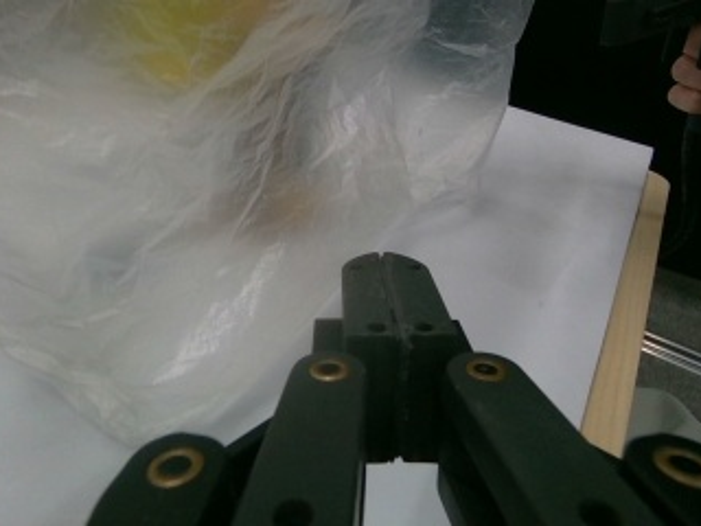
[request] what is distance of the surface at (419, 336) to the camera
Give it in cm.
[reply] 7.9 cm
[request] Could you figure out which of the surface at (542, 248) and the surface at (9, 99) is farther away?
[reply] The surface at (542, 248)
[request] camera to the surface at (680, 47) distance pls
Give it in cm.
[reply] 32.0 cm
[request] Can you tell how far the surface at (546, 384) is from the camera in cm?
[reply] 23.9 cm
